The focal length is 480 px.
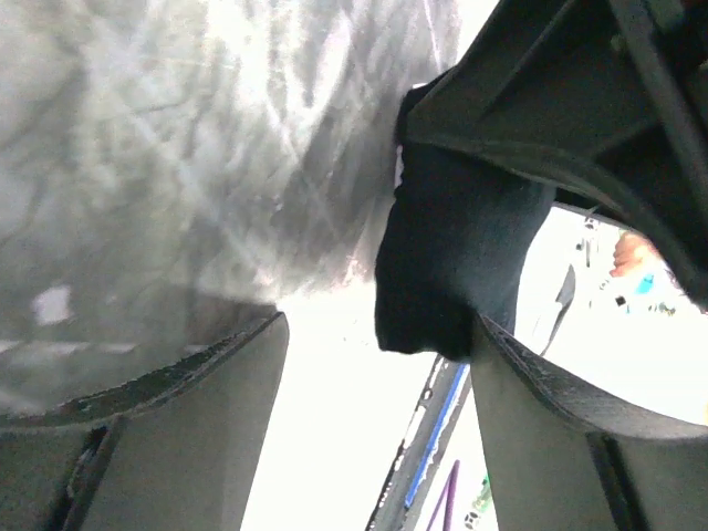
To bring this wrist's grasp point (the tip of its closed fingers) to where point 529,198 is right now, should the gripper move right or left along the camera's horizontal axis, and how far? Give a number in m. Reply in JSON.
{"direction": "right", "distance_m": 0.048}

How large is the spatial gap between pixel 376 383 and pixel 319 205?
125mm

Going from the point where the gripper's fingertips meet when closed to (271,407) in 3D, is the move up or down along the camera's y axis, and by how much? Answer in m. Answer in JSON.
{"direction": "down", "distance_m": 0.028}

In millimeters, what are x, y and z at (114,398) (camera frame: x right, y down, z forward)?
(-41, 23, 84)

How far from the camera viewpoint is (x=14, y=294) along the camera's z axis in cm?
8.7

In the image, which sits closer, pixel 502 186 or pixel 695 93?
pixel 695 93

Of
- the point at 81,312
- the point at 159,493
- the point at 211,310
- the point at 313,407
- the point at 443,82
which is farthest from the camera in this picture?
the point at 313,407

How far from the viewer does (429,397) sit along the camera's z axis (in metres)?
0.334

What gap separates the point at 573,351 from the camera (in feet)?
3.619

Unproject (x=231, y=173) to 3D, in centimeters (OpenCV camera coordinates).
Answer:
(-2.9, -2.2, 11.7)

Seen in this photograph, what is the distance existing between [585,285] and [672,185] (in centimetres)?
118.2

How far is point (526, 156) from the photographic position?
11.6cm

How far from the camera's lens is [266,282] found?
14.3 cm

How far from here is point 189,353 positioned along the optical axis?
127 mm

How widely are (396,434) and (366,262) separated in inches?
6.34

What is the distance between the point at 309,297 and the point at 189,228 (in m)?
0.059

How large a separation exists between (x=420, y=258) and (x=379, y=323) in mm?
26

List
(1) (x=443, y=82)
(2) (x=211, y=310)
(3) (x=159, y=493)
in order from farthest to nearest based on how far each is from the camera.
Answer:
(1) (x=443, y=82), (2) (x=211, y=310), (3) (x=159, y=493)

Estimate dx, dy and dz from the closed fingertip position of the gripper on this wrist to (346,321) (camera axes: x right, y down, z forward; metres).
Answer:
(-0.008, 0.004, 0.045)

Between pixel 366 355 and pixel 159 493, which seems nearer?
pixel 159 493

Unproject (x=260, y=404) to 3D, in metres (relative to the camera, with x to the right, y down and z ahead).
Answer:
(-0.026, 0.039, 0.135)

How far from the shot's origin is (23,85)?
77 mm

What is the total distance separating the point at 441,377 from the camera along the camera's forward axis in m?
0.343

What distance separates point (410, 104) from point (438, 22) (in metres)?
0.034

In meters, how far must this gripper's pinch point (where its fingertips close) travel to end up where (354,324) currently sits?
0.052

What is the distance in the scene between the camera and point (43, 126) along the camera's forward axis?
8.1 centimetres

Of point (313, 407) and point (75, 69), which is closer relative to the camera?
point (75, 69)
